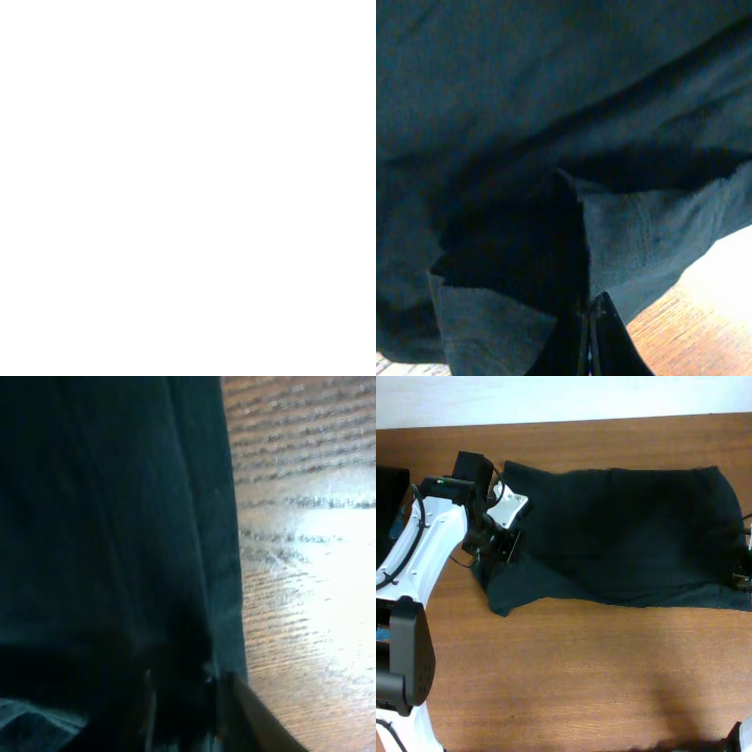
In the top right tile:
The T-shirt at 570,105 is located 104 mm from the end effector's fingertips.
